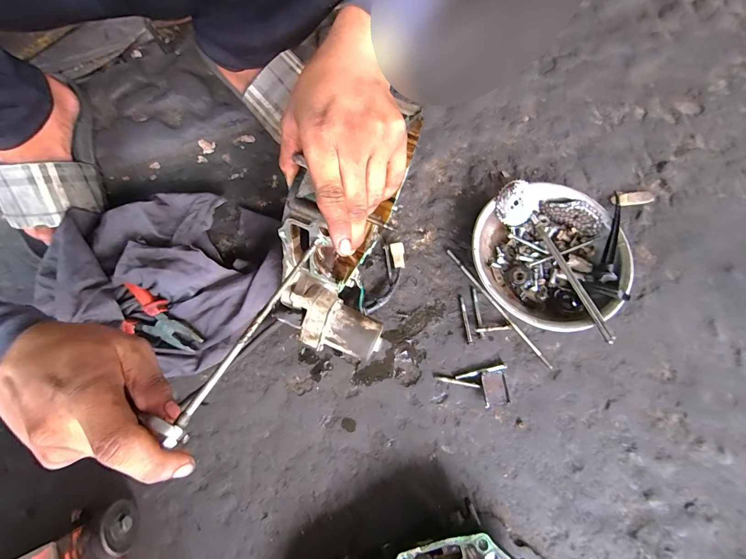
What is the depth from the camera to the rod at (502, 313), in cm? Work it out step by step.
Edge pixels: (447, 250), (552, 368)
Physical size across the line of sight ≈ 21.9 cm
Size in pixels = sqrt((552 - 447)^2 + (368 - 250)^2) = 158 px
Focal length ≈ 320 px
Distance from the camera = focal length * physical size / size in pixels = 320 * 21.9 / 158 = 44.4 cm
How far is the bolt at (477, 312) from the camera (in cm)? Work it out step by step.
Edge pixels: (471, 288), (482, 338)
Physical size across the line of sight ≈ 7.0 cm
Size in pixels = sqrt((482 - 471)^2 + (338 - 288)^2) = 51 px
Distance from the camera = focal length * physical size / size in pixels = 320 * 7.0 / 51 = 43.9 cm
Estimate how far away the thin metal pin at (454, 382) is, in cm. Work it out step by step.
Edge pixels: (434, 377), (480, 386)
Physical size across the line of sight ≈ 6.0 cm
Size in pixels = sqrt((480 - 434)^2 + (386 - 377)^2) = 47 px
Distance from the camera = focal length * physical size / size in pixels = 320 * 6.0 / 47 = 40.9 cm
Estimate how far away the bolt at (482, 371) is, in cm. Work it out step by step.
Edge pixels: (454, 377), (506, 366)
Physical size across the line of sight ≈ 6.9 cm
Size in pixels = sqrt((506 - 454)^2 + (377 - 366)^2) = 53 px
Distance from the camera = focal length * physical size / size in pixels = 320 * 6.9 / 53 = 41.7 cm
